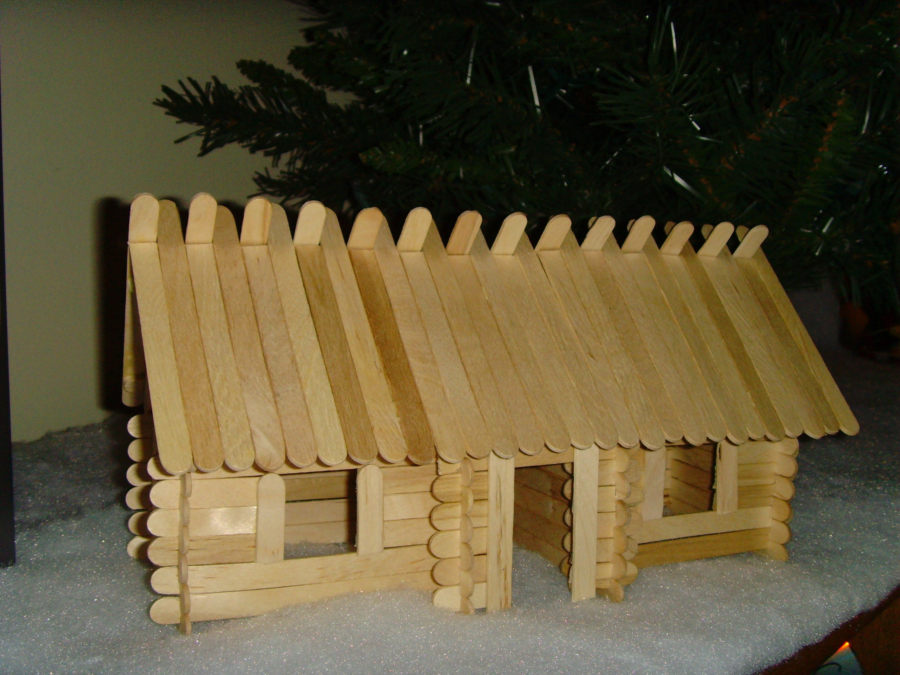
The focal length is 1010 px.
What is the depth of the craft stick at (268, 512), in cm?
36.5
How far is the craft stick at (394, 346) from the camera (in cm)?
35.3
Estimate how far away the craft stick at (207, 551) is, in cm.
33.2
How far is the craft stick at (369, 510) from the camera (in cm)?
35.1
